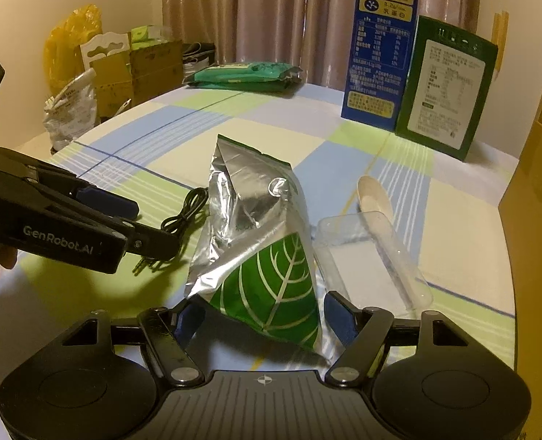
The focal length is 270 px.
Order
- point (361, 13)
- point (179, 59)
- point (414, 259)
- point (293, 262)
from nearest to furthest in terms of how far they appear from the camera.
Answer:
1. point (293, 262)
2. point (414, 259)
3. point (361, 13)
4. point (179, 59)

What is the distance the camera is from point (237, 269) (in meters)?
0.12

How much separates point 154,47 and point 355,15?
98.9 centimetres

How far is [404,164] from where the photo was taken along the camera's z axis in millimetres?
315

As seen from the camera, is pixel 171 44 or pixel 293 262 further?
pixel 171 44

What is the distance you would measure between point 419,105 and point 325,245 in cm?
29.2

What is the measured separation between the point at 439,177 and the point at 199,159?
297mm

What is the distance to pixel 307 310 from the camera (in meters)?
0.12

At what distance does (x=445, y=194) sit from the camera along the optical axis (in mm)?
271

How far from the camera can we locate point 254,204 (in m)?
0.14

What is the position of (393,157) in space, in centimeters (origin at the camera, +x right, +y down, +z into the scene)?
(16.0, -8.2, 32.5)

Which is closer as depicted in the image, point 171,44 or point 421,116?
point 421,116

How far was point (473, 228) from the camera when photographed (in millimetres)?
231

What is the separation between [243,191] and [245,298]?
0.06 metres

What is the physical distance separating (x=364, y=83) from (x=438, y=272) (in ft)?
1.01

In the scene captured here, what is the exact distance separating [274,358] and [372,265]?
0.10 meters

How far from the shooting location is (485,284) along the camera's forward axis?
0.582ft

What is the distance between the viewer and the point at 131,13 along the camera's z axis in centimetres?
123.7

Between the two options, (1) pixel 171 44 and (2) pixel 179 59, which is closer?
(1) pixel 171 44

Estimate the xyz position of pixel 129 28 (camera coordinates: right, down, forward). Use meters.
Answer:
(-0.919, -1.277, 1.289)

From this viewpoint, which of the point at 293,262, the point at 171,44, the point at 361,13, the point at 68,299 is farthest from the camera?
the point at 171,44

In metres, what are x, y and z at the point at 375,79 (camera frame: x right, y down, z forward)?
(0.159, -0.214, 0.353)

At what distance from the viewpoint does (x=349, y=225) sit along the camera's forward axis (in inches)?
8.78
